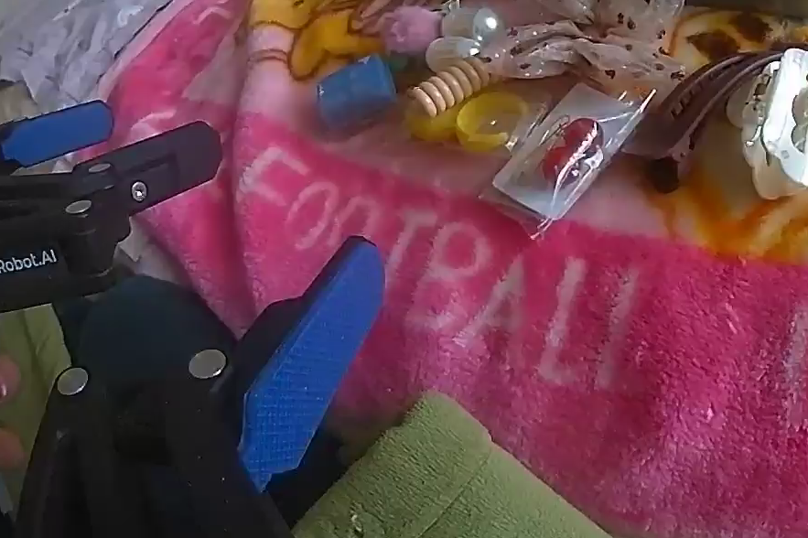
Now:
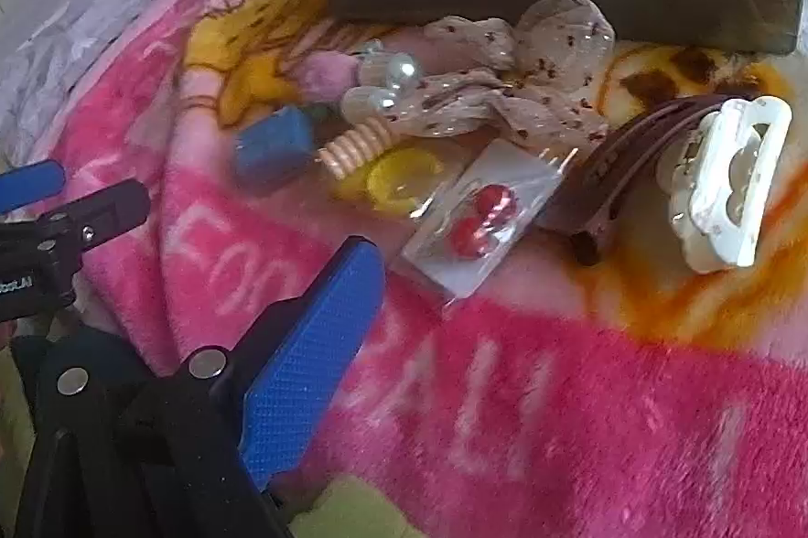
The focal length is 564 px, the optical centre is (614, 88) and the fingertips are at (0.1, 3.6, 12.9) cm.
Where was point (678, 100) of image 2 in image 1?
[740, 53]
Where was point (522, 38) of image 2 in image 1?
out of view
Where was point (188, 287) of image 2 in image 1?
[265, 224]
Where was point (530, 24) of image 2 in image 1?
out of view
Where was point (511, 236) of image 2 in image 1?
[600, 163]
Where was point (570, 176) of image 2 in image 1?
[650, 113]
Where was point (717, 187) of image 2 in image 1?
[783, 119]
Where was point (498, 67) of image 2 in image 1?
[579, 20]
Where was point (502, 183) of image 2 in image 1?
[590, 117]
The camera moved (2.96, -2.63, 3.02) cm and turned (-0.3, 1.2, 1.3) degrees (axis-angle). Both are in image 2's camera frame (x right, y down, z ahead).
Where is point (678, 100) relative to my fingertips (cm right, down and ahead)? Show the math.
In image 1: (740, 53)
Lens distortion: small
Corrected for the turn = (740, 53) rotated by (0.3, -1.2, -1.3) degrees = (727, 47)
Disparity in y = 47 - 100 = -53 px
Pixels from centre = 47 - 88 = -41 px
Depth = (focal length · move down - pixels from centre · move ahead) / disparity = (564 · (-2.63) - (-41) · 3.02) / (-53) = (-1483.32 - (-123.82)) / (-53) = -1359.5 / (-53) = 25.7 cm
Right of the camera = (x - centre x) · depth / focal length = (678 - 614) · 25.7 / 564 = 2.9 cm
Down from the camera = (y - centre y) · depth / focal length = (100 - 88) · 25.7 / 564 = 0.5 cm
Offset = (right, down, depth) - fingertips = (2.9, 0.5, 25.7) - (0.1, 3.6, 12.9) = (2.8, -3.1, 12.8) cm
Would the fingertips close on that exact spot? no
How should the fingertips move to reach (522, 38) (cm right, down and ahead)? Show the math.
In image 1: out of view, so can't triangulate
Depth by eye ≈ 26.7 cm
Right of the camera = (x - centre x) · depth / focal length = (522 - 614) · 26.7 / 564 = -4.4 cm
Down from the camera = (y - centre y) · depth / focal length = (38 - 88) · 26.7 / 564 = -2.4 cm
Offset = (right, down, depth) - fingertips = (-4.4, -2.4, 26.7) - (0.1, 3.6, 12.9) = (-4.5, -6.0, 13.8) cm
Would the fingertips close on that exact spot? no
